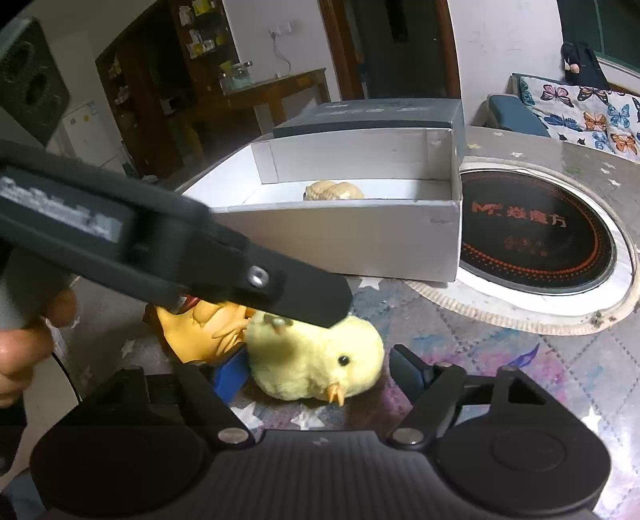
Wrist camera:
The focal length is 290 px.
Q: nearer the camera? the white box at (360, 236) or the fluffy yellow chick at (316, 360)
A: The fluffy yellow chick.
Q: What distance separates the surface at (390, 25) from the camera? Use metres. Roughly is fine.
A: 2.39 metres.
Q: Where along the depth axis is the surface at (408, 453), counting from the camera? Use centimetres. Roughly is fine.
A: 5 centimetres.
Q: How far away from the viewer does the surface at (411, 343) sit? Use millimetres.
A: 181 millimetres.
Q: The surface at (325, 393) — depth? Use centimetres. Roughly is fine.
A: 14 centimetres.
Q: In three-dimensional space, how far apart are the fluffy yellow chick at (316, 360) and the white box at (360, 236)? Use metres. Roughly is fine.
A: 0.10 metres.
